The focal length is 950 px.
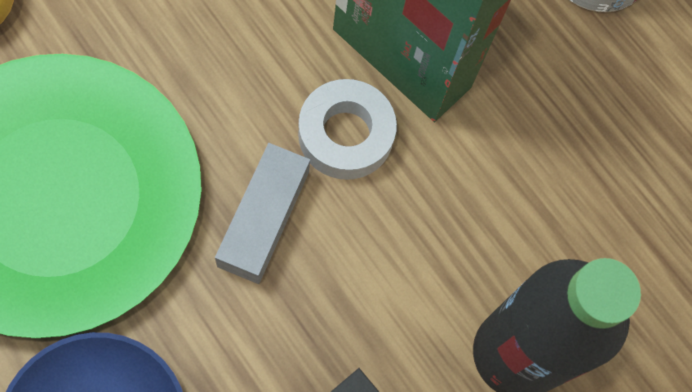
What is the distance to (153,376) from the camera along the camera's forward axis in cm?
56.2

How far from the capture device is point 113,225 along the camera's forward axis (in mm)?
599

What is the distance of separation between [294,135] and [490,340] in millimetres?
190

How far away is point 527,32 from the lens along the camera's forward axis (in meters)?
0.668

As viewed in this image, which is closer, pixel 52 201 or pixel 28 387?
pixel 28 387

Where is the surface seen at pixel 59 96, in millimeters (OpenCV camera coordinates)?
(-186, -64, 618)

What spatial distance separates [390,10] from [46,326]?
0.278m

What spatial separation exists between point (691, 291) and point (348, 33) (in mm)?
281

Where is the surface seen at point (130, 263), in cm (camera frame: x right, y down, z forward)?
(-13.3, 4.1, 58.5)

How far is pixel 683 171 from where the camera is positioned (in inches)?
25.26

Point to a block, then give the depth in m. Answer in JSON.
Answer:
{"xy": [263, 213], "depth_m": 0.587}

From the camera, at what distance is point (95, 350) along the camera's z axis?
1.849ft

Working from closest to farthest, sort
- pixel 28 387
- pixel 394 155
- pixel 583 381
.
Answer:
pixel 28 387
pixel 583 381
pixel 394 155

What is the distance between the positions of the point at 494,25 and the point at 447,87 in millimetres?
52

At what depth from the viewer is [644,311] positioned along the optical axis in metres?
0.608

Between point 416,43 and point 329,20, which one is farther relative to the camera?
point 329,20

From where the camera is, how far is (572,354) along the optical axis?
463 mm

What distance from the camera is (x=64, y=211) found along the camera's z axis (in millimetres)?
599

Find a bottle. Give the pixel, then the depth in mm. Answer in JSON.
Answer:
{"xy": [557, 325], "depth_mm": 457}
